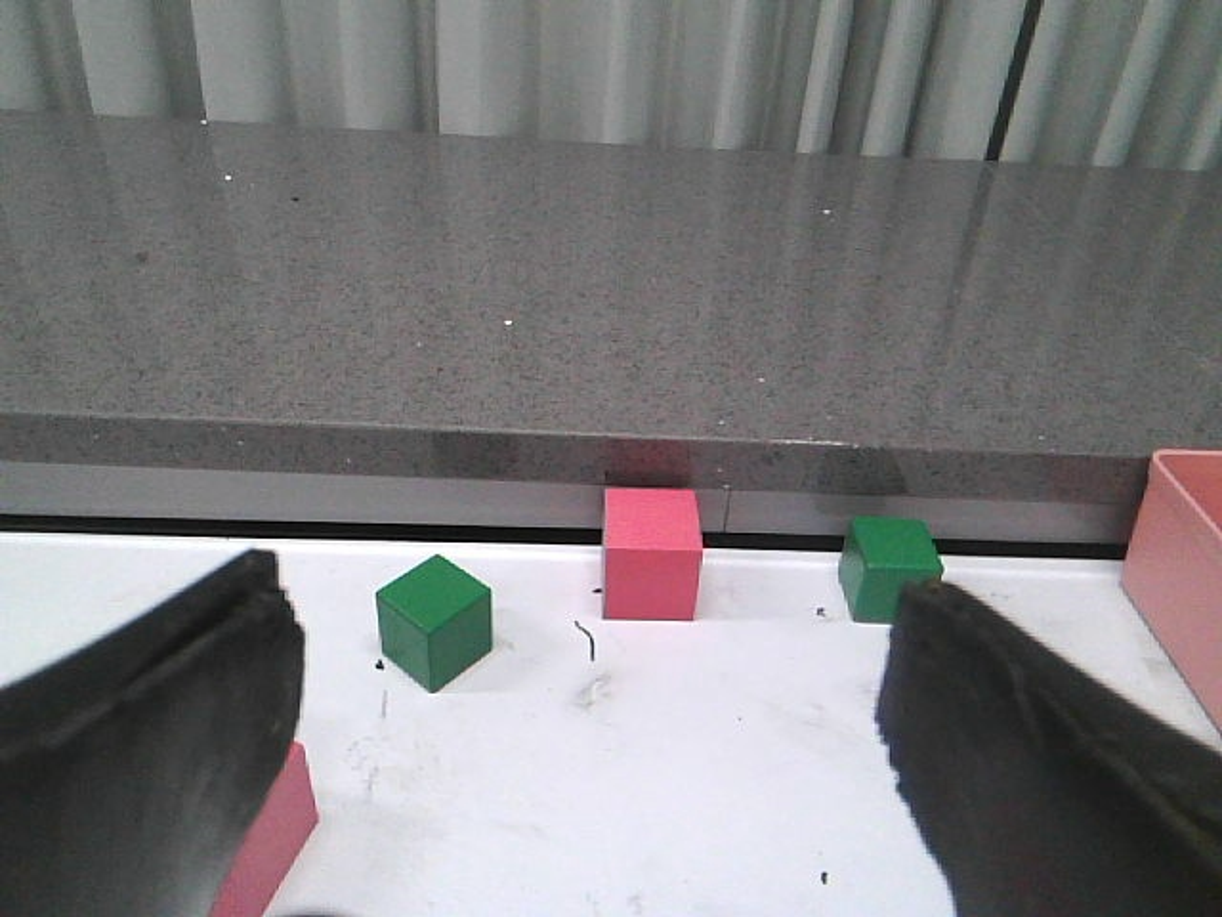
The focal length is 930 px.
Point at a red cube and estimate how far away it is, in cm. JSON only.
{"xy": [650, 554], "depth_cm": 56.6}
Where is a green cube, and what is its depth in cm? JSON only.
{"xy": [434, 621], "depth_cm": 52.2}
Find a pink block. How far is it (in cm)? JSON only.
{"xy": [266, 841], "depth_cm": 42.0}
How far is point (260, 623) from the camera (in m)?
0.095
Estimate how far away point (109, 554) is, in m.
0.625
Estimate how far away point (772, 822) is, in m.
0.483
